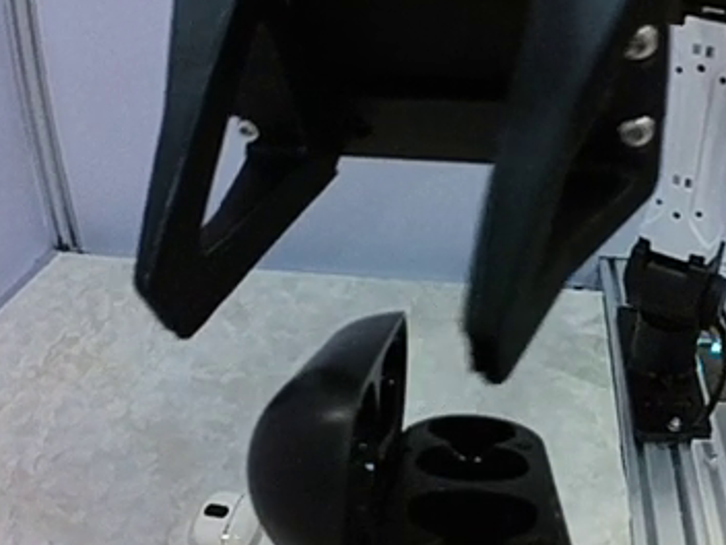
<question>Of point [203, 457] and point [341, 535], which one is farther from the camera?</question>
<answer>point [203, 457]</answer>
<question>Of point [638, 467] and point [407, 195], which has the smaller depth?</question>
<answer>point [638, 467]</answer>
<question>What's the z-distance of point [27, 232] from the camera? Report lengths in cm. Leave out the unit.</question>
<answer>90.2</answer>
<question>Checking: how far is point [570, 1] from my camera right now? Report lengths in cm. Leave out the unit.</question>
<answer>10.0</answer>
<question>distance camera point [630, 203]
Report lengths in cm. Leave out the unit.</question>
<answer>13.2</answer>
